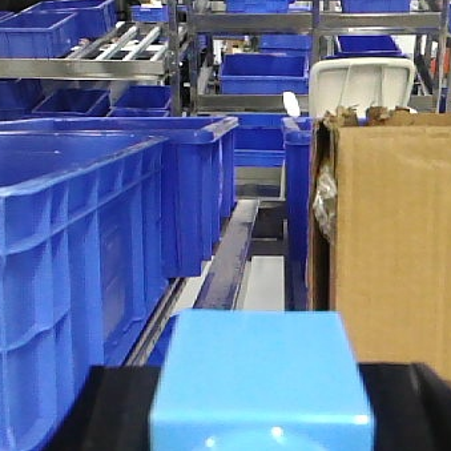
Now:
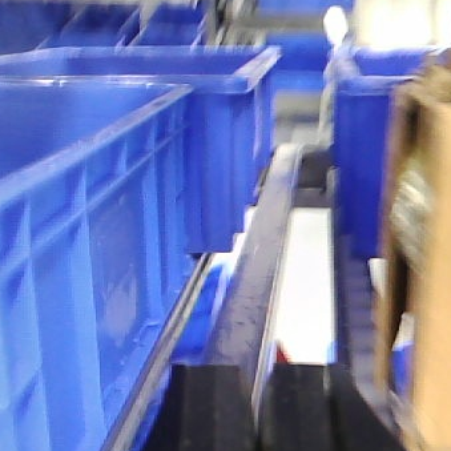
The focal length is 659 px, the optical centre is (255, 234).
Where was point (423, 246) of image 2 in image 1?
[335, 224]
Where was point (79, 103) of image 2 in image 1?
[73, 148]
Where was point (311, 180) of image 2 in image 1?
[269, 232]
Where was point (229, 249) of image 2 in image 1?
[198, 273]
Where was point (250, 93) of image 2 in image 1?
[215, 144]
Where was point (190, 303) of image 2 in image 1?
[165, 317]
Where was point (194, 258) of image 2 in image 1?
[169, 281]
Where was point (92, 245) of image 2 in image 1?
[99, 238]
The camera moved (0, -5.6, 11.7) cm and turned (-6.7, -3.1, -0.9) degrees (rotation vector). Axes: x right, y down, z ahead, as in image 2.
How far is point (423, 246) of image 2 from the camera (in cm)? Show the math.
Same point in image 1: (335, 224)
Lens distortion: small
With the camera's turn undone = (335, 224) rotated by (6.7, 3.1, 0.9) degrees = (373, 148)
Shift in y = 148 − 246 = -98 px
Pixels from centre = 148 − 234 = -86 px
Depth = (focal length × move down − pixels from centre × move ahead) / shift = (659 × (-5.6) − (-86) × 11.7) / (-98) = (-3690.4 − (-1006.2)) / (-98) = -2684.2 / (-98) = 27.4 cm
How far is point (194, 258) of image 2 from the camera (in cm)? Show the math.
Same point in image 1: (169, 281)
Lens distortion: small
With the camera's turn undone = (169, 281) rotated by (6.7, 3.1, 0.9) degrees = (205, 203)
Shift in y = 203 − 258 = -55 px
Pixels from centre = 203 − 234 = -31 px
Depth = (focal length × move down − pixels from centre × move ahead) / shift = (659 × (-5.6) − (-31) × 11.7) / (-55) = (-3690.4 − (-362.7)) / (-55) = -3327.7 / (-55) = 60.5 cm
